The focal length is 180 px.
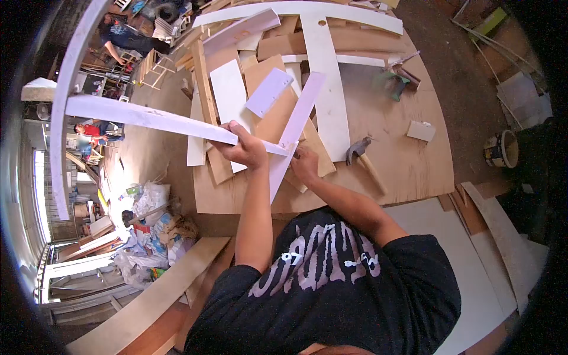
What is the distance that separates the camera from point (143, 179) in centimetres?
229.4

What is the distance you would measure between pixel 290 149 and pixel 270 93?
0.237 meters

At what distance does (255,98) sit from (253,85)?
0.259 ft

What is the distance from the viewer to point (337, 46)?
1.917ft

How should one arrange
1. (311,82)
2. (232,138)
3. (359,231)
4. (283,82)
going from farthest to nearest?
(283,82) → (311,82) → (359,231) → (232,138)

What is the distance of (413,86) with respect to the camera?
537mm

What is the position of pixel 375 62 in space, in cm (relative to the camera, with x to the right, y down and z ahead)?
(37.6, -43.8, 56.4)

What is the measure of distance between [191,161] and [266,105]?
49.6 centimetres

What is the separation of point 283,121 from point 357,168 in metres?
0.334

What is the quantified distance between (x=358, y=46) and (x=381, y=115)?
30.9 centimetres

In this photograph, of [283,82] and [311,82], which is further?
[283,82]

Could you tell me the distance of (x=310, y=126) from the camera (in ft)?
2.101

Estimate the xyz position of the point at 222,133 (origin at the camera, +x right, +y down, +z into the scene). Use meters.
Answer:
(-0.107, -0.068, 0.313)

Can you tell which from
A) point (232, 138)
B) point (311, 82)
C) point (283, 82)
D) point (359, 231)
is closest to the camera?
point (232, 138)

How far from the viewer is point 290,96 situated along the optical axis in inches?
25.69

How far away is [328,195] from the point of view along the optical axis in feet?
1.712

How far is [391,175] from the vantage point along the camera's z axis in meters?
0.588

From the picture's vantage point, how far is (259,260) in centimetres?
36.3

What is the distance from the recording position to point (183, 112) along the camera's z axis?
6.823ft

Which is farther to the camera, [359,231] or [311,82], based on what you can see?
[311,82]

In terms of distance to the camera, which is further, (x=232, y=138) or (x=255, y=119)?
(x=255, y=119)

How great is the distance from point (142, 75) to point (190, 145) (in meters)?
2.176

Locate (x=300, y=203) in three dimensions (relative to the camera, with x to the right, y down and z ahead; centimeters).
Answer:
(7.2, 12.9, 71.4)
